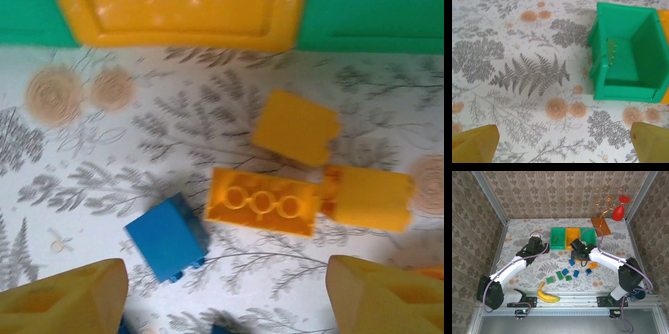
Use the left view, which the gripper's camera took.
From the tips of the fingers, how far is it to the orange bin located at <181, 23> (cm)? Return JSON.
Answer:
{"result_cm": 12.3}
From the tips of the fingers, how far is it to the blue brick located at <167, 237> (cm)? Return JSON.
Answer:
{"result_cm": 6.7}
